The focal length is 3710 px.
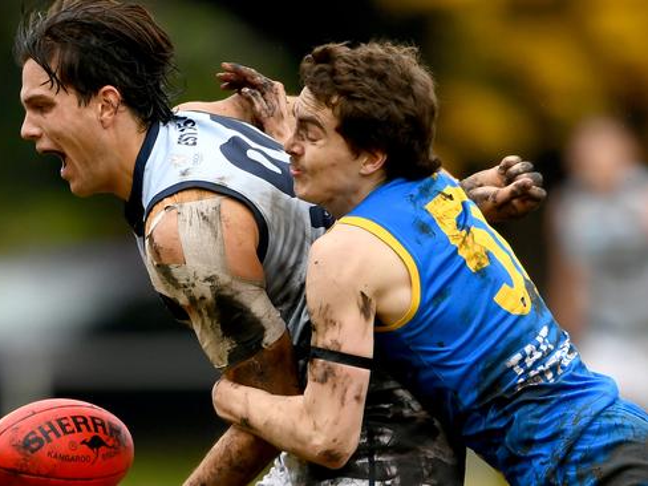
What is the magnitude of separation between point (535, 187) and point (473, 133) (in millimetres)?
18047

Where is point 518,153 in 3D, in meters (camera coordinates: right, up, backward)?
(1.58, 0.73, -30.22)

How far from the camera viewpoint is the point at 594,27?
28804mm

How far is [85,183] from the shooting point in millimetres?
11599

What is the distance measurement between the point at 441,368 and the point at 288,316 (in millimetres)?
981

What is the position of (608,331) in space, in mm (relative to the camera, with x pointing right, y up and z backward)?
(1760, -546, -22943)

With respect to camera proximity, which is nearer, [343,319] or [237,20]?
[343,319]

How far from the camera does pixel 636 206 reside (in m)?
22.6

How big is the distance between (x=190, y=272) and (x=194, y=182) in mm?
305

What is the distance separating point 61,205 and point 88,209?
0.86 ft

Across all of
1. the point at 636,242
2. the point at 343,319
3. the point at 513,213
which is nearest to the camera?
the point at 343,319

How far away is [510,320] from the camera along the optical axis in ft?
34.9

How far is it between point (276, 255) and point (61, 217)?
23506mm

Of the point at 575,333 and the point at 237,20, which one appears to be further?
the point at 237,20

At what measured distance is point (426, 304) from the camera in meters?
10.4

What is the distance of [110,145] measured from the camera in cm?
1144

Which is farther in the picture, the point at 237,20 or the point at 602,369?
the point at 237,20

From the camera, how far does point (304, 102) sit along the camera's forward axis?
35.3ft

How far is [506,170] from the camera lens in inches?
485

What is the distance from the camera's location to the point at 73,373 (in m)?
29.3

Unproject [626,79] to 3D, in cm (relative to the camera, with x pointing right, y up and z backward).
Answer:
(239, 130, -2940)

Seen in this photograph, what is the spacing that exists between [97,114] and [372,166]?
1081 mm

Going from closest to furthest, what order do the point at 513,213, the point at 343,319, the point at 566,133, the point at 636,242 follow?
the point at 343,319 → the point at 513,213 → the point at 636,242 → the point at 566,133
